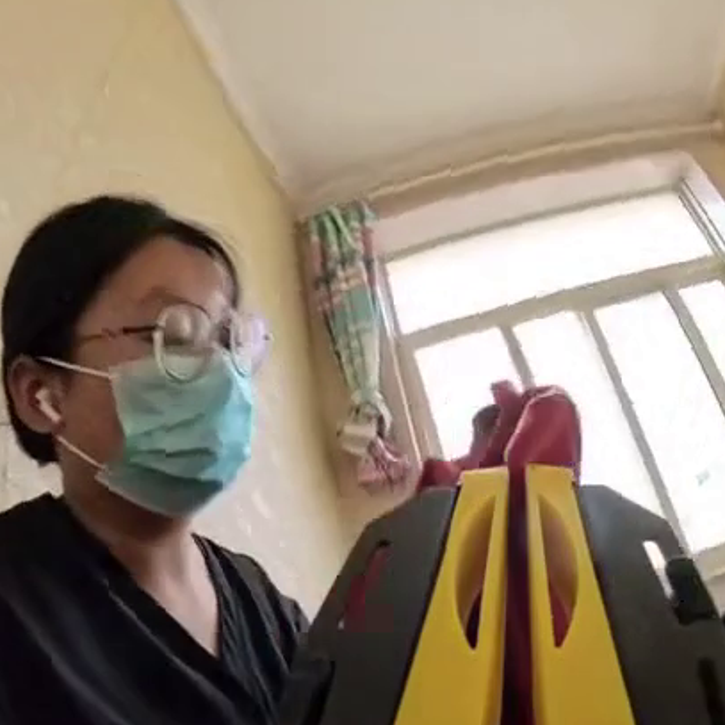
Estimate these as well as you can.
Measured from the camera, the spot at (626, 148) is 2.402 m away.
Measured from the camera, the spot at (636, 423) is 1.932 m away.
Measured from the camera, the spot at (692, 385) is 1.922 m away.
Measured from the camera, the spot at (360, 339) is 2.305 m away.
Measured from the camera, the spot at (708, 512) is 1.646 m away.
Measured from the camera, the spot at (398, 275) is 2.708 m away.
